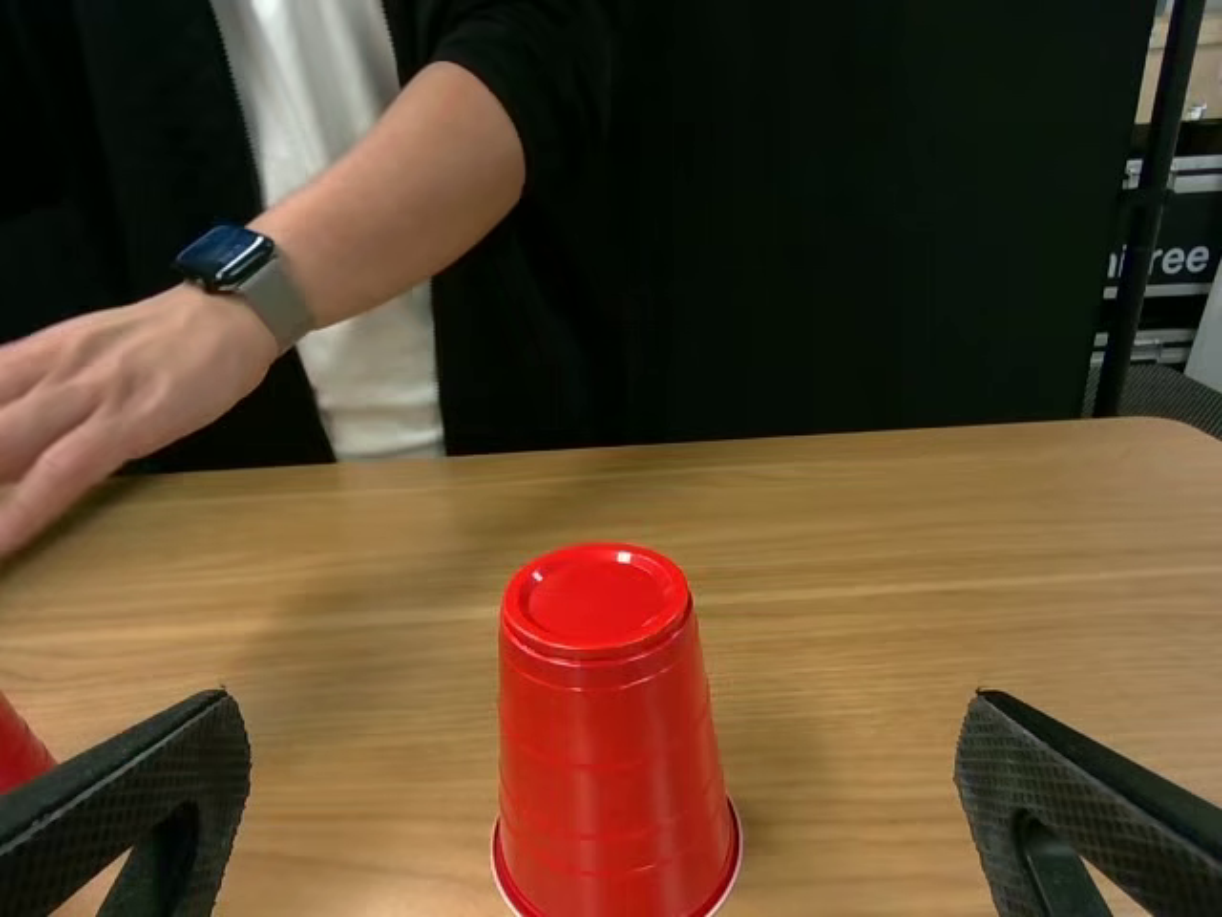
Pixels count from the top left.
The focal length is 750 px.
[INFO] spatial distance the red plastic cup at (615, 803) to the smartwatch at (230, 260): 309 mm
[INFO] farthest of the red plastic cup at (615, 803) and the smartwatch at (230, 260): the smartwatch
